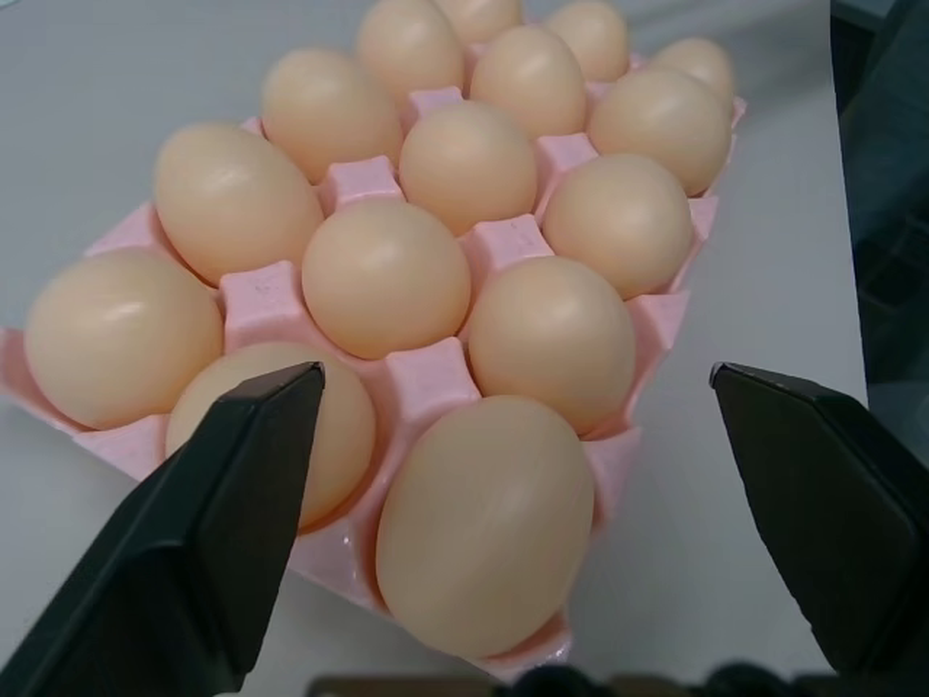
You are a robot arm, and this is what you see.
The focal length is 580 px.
I'm about to grab the egg seen at 488,508. How wide is it? 36 mm.
